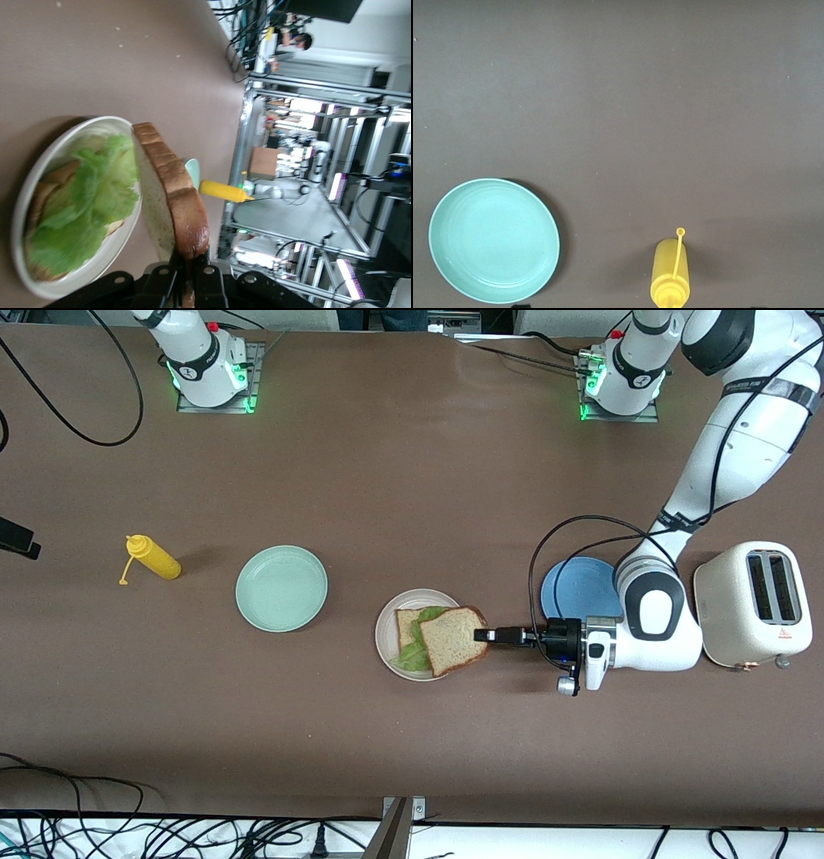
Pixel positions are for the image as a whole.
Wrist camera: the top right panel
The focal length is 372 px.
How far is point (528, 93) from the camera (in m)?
0.544
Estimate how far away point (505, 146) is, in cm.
55.7
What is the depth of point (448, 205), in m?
0.554
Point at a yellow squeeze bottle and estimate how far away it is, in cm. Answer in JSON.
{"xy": [670, 279], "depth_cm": 44.7}
